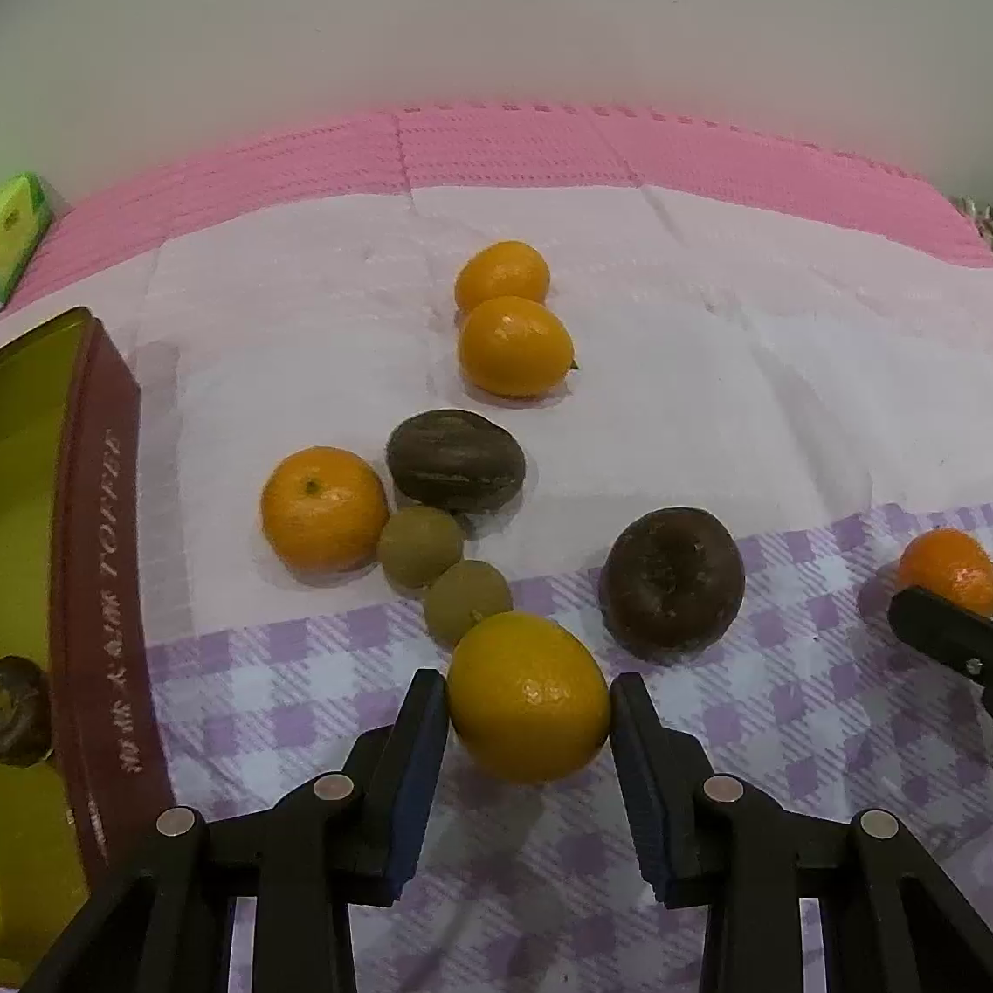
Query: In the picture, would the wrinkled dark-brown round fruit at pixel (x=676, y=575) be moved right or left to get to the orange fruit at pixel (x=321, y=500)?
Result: left
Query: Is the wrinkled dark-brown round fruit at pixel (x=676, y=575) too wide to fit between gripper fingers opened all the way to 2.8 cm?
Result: Yep
